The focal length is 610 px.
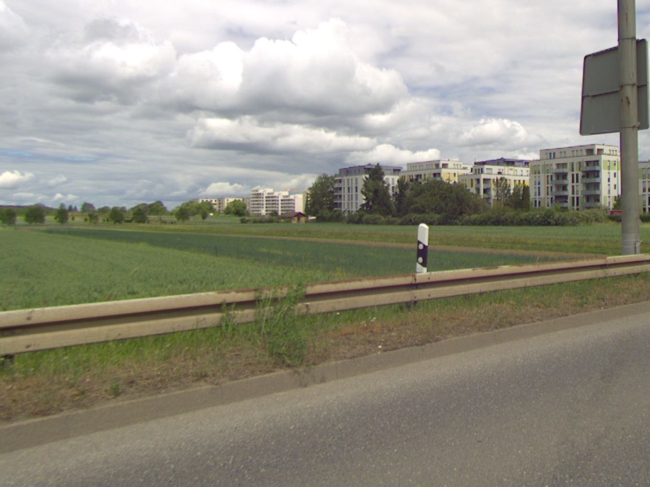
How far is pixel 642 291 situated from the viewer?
806 cm

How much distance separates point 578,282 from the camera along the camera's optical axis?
834 cm

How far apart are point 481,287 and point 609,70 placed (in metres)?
5.63

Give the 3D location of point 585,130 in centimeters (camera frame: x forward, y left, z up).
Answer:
(1085, -494, 205)

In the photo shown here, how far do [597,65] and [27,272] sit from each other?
23.7 metres

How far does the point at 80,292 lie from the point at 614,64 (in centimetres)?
1518

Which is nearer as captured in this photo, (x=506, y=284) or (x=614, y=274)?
(x=506, y=284)

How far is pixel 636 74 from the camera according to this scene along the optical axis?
9.44 m

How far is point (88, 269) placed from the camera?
85.9 feet

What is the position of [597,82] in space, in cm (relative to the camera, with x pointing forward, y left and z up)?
(1059, -510, 288)

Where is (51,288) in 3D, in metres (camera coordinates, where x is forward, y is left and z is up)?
(18.76, 7.73, -1.16)

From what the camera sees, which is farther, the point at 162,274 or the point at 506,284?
the point at 162,274

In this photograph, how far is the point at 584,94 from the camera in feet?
35.7

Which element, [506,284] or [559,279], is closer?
[506,284]

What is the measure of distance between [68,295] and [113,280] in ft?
11.0

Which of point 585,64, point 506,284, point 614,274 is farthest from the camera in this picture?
point 585,64

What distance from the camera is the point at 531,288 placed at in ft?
25.7

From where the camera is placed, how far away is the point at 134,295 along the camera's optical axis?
17.8 m

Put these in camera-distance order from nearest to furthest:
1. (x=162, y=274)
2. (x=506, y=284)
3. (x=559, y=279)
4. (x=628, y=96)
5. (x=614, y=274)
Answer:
(x=506, y=284), (x=559, y=279), (x=614, y=274), (x=628, y=96), (x=162, y=274)

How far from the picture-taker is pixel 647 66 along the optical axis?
957 cm

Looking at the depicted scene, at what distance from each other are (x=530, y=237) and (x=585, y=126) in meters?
47.0

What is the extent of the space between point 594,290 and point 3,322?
39.3ft

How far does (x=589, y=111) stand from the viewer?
425 inches
